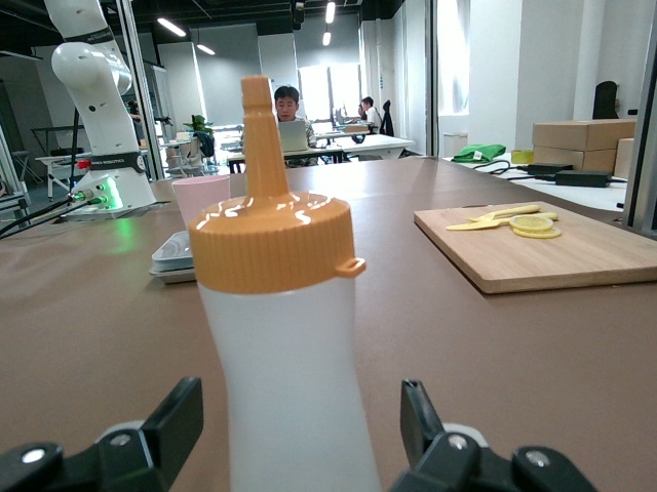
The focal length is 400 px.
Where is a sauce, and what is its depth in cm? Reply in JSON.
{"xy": [282, 338], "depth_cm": 11.5}
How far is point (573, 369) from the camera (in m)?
0.286
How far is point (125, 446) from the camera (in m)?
0.106
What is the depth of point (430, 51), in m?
1.529
